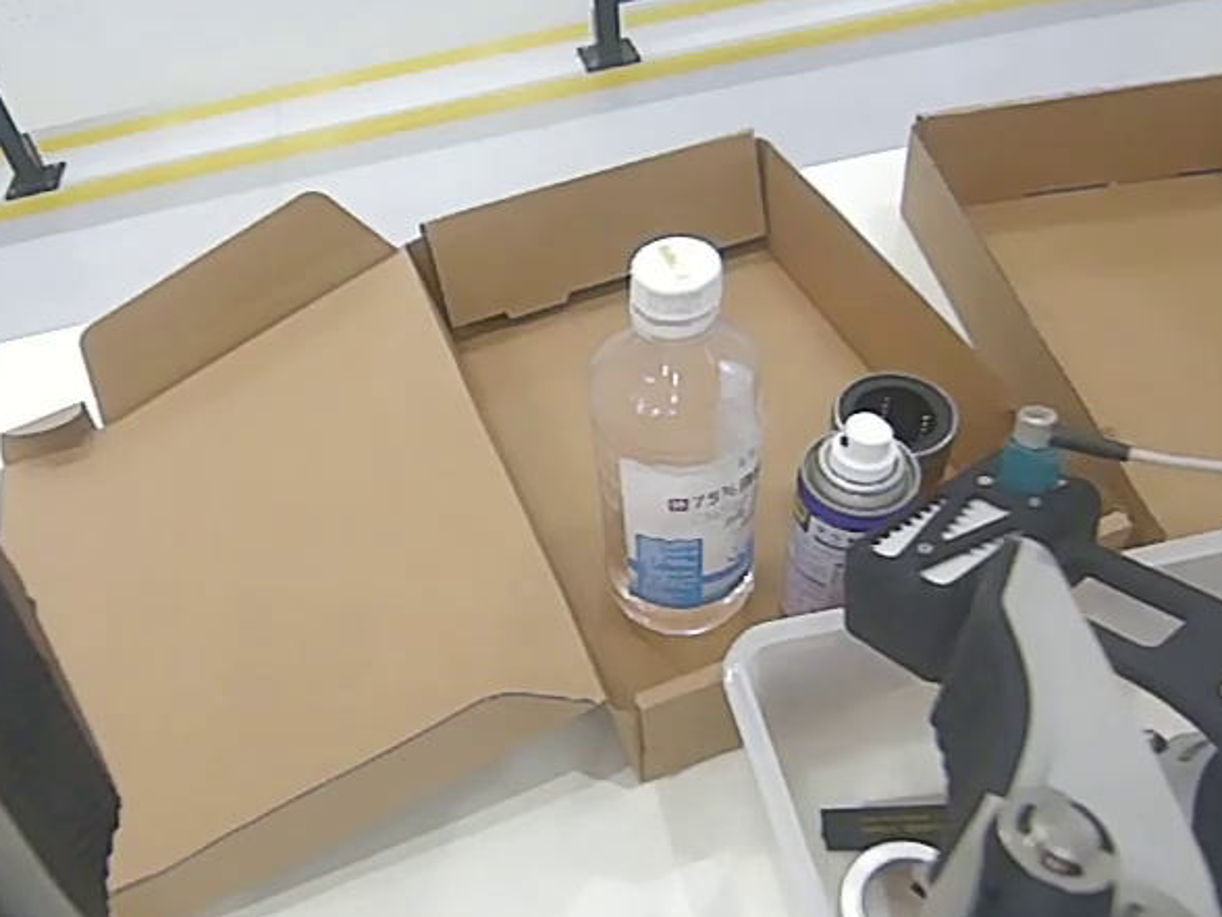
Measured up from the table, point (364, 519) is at 0.047 m.
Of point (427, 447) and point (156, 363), point (156, 363) is lower.
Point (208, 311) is 0.058 m above the table.
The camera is 0.394 m above the table.
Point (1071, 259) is 0.000 m above the table.
